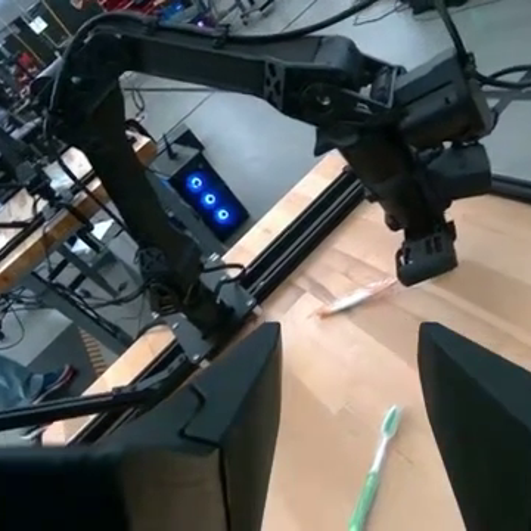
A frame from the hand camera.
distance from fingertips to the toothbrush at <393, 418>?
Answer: 390 mm
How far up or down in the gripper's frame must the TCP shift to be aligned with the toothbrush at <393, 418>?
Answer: down by 252 mm
